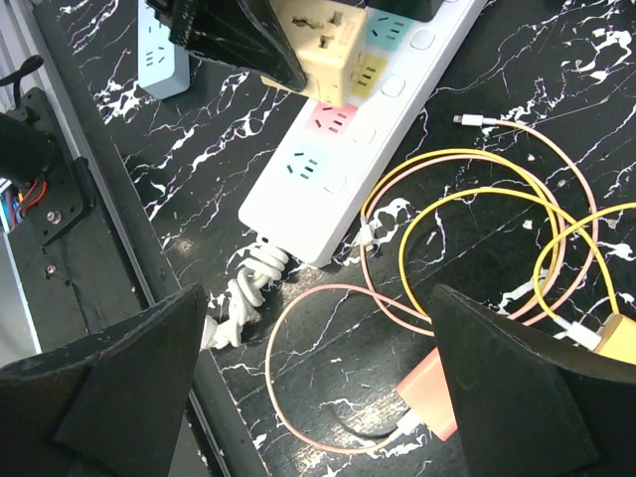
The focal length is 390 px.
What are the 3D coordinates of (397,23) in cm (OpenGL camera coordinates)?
(5.8, 16.8, -29.6)

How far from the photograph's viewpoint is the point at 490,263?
268 mm

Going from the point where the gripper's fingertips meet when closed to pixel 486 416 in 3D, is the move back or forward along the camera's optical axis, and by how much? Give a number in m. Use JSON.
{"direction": "back", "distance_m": 0.051}

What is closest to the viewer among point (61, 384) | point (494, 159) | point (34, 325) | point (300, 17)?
point (61, 384)

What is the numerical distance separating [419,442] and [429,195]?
0.570 ft

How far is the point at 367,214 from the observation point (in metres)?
0.302

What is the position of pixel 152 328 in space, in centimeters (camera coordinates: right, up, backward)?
(-4.5, -2.3, -10.2)

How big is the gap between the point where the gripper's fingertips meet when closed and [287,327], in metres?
0.167

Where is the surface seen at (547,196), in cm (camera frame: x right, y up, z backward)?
(15.2, 3.1, -26.1)

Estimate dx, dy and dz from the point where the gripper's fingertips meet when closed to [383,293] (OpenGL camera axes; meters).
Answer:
(0.047, -0.018, -0.139)

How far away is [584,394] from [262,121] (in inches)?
13.27

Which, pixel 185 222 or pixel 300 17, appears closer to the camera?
pixel 300 17

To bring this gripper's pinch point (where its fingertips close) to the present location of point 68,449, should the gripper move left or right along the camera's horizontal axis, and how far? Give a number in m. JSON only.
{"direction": "left", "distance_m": 0.043}

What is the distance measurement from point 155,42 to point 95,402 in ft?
1.324

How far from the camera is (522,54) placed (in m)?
0.291

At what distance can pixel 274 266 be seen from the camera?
0.977 ft

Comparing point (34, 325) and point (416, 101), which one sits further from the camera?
point (34, 325)

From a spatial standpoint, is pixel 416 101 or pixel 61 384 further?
pixel 416 101

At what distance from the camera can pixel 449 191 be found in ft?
0.942

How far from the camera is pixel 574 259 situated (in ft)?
0.827

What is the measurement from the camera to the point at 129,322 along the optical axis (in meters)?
0.104

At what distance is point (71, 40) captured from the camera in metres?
0.475

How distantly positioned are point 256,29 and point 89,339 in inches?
7.39

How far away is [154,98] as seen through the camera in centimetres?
40.7

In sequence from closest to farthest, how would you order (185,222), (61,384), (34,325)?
(61,384)
(185,222)
(34,325)

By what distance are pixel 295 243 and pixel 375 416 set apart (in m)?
0.135

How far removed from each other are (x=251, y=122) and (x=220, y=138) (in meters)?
0.035
